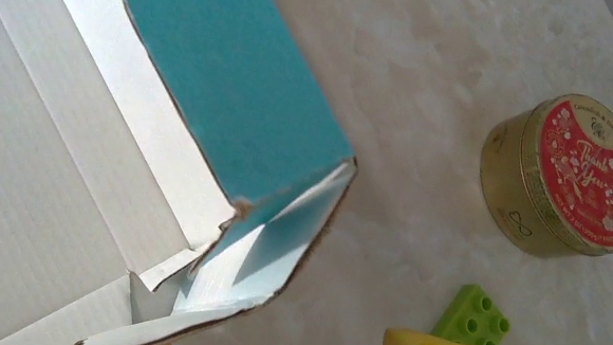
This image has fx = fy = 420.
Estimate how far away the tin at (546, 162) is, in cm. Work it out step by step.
Physical size: about 9.4 cm
Endpoints: (546, 101), (546, 256)
Size in pixels = 256 - 101 = 155 px
Depth = focal length * physical size / size in pixels = 420 * 9.4 / 155 = 25.5 cm
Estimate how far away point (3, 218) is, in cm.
16.4
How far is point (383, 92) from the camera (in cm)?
24.9
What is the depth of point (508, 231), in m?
0.26
